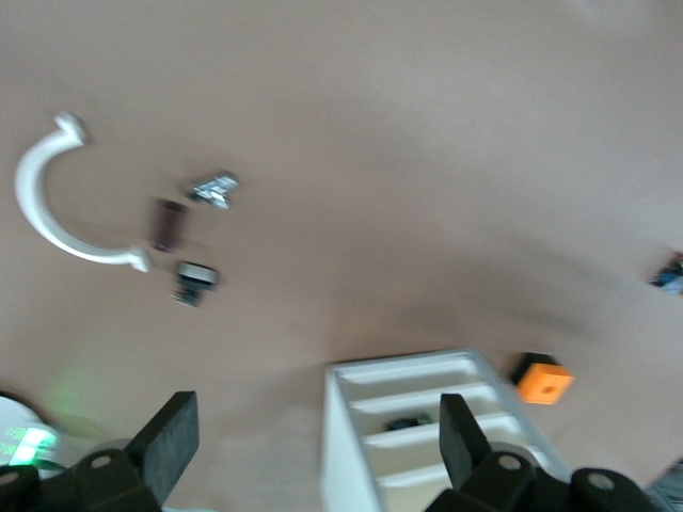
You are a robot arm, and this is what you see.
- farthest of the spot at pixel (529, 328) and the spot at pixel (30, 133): The spot at pixel (529, 328)
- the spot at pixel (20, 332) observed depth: 57 centimeters
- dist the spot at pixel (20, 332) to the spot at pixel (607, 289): 100 centimeters
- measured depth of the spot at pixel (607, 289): 81 centimeters
